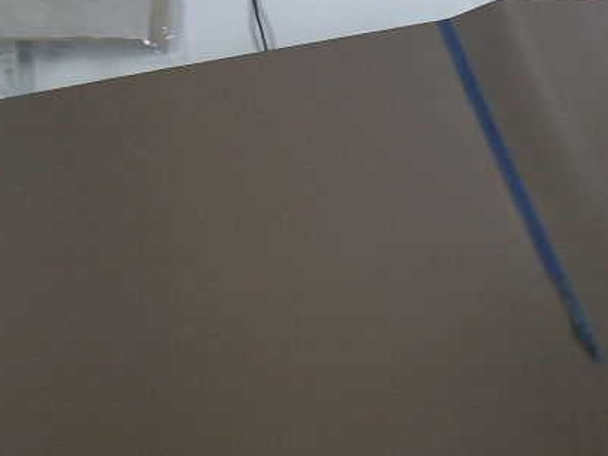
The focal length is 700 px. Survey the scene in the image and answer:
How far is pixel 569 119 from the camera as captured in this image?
457mm

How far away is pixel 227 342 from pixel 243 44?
307 mm

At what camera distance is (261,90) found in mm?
463

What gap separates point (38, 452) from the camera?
0.377m

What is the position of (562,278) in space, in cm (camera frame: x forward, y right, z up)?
(41.3, 15.7, -3.1)

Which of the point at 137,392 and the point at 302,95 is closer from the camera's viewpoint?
the point at 137,392

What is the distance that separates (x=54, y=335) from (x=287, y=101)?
0.656 feet

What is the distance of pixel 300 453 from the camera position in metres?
0.375

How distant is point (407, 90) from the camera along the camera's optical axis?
18.27 inches

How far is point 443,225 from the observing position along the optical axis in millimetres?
427

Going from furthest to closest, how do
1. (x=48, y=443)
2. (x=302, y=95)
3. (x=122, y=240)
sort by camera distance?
1. (x=302, y=95)
2. (x=122, y=240)
3. (x=48, y=443)

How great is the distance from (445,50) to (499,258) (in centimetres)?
15.5

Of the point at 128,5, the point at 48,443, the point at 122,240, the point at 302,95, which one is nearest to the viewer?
the point at 48,443

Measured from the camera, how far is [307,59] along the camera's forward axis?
47.3 cm

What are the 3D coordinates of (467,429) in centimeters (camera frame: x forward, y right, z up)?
(37.9, 9.0, -11.1)

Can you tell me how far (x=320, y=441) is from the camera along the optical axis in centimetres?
37.7

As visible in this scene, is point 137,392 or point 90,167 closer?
point 137,392

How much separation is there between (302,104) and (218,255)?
4.60 inches

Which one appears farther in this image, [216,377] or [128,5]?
[128,5]

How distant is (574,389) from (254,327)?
0.609 ft

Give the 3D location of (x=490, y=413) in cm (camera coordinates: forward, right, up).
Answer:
(38.2, 10.4, -10.3)

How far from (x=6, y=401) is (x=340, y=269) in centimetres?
19.4

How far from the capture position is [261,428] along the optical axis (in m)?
0.380
